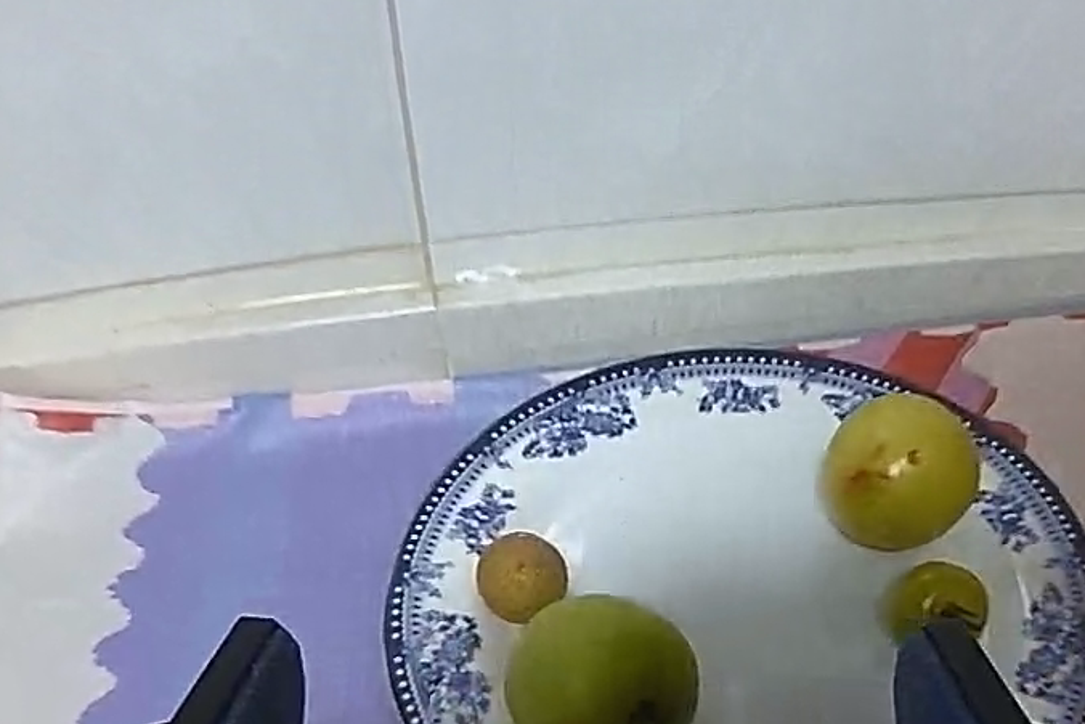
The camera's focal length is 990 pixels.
To help a person at the camera spot the yellow-green fruit at pixel column 901, row 471, should I tell them it's right or left of the green apple? -> right
If you swept your gaze across the photo from one side edge to the other, which edge, right or left, should you start from to reach the blue-and-white plate at pixel column 1026, row 570 as early as possible? -> right
Drag the yellow-green fruit at pixel column 901, row 471 horizontally toward the nearest side edge of the frame. Which of its sides is at the back, left or right? -> left
To slide the blue-and-white plate at pixel column 1026, row 570 toward the centre of the photo, which side of it should you push on, right or left? -> right
